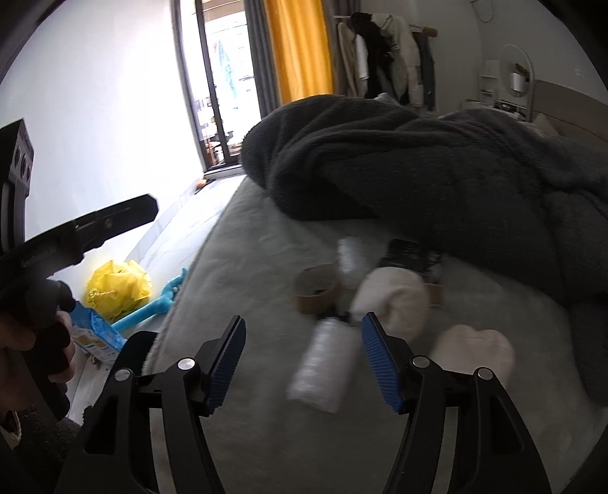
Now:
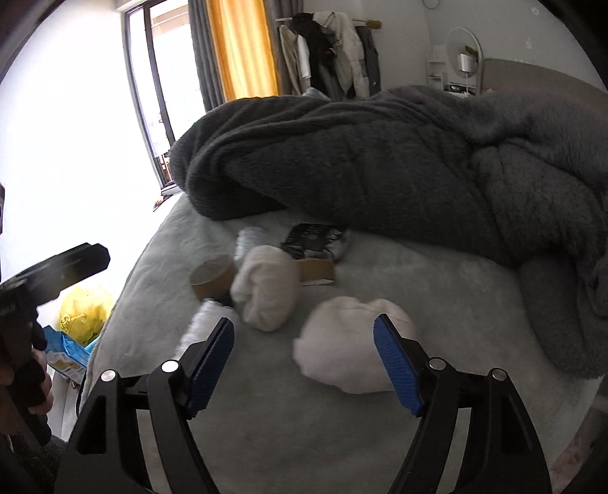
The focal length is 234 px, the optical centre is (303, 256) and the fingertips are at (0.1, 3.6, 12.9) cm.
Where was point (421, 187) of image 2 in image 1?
[510, 223]
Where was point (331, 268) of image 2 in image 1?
[440, 292]
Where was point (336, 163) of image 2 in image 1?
[440, 185]
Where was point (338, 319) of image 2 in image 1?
[465, 347]
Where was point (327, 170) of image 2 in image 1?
[431, 191]
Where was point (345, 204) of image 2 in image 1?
[443, 227]
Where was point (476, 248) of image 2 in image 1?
[541, 285]
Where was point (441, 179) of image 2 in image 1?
[526, 217]
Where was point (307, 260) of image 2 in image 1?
[427, 285]
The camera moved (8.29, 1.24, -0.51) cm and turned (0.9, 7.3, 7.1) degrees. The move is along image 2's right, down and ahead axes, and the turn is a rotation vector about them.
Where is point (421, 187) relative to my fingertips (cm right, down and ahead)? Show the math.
In image 1: (510, 223)
Lens distortion: too large to triangulate
Depth: about 23.2 cm
Right of the camera: about 13.3 cm
Down from the camera: about -7.8 cm
From the fingertips = (right, down, depth) - fingertips = (13.3, -7.8, 23.2) - (0.1, 3.6, 12.9) = (13.2, -11.4, 10.3) cm
Between the fingers? no
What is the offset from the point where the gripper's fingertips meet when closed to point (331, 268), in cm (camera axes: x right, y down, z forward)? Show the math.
In image 1: (440, 292)
Lens distortion: too large to triangulate
Depth: about 21.2 cm
Right of the camera = (x - centre x) * depth / focal length = (331 - 303) * 21.2 / 234 = 2.5 cm
Down from the camera = (y - centre y) * depth / focal length = (268 - 256) * 21.2 / 234 = 1.1 cm
From the fingertips = (right, down, depth) - fingertips = (2.5, 1.1, 21.2) - (0.1, 3.6, 12.9) = (2.4, -2.5, 8.3) cm
Between the fingers? no
